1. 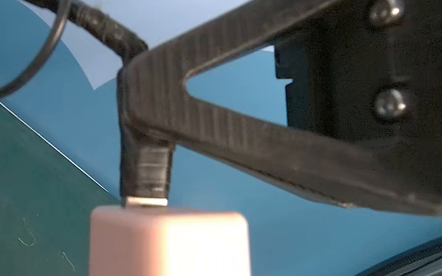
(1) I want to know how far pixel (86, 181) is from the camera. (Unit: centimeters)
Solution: 43.5 cm
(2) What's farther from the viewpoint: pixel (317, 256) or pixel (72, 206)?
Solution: pixel (317, 256)
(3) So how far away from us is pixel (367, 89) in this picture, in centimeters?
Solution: 9.9 cm
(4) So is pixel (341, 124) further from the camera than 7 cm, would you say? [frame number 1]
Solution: yes
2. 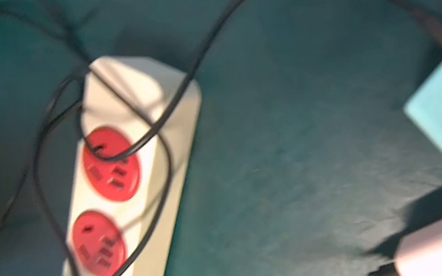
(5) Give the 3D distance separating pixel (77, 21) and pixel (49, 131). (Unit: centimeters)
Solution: 7.1 cm
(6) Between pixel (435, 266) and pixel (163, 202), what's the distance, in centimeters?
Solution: 14.3 cm
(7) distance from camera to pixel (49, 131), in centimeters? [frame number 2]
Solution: 28.1 cm
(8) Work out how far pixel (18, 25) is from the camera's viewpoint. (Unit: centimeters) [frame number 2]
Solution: 28.2 cm
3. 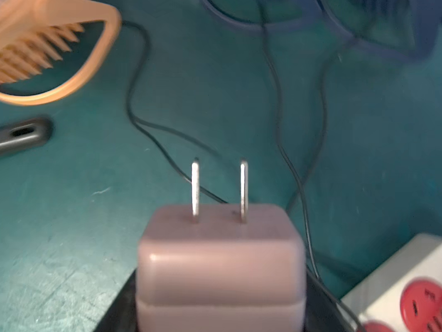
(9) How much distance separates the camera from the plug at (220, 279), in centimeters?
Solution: 6.7 cm
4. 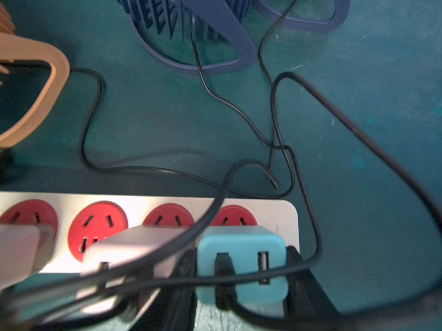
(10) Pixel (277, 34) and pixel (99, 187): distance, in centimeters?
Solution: 21.7 cm
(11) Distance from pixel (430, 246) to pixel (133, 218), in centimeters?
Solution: 25.5 cm
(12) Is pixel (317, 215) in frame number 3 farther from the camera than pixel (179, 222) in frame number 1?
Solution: yes
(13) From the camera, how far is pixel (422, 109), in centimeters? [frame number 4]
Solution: 17.8 cm
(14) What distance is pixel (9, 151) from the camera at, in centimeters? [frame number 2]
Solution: 30.8 cm
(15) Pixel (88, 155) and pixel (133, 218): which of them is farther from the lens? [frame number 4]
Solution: pixel (88, 155)
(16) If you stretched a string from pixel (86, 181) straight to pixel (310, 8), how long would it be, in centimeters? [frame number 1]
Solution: 40.7 cm
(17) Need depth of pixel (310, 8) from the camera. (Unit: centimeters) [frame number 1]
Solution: 9.3 cm
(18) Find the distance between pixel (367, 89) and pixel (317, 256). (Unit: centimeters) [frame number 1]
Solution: 55.2 cm
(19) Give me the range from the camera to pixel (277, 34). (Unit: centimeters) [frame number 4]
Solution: 18.7 cm
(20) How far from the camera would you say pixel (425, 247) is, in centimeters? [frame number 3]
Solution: 23.0 cm
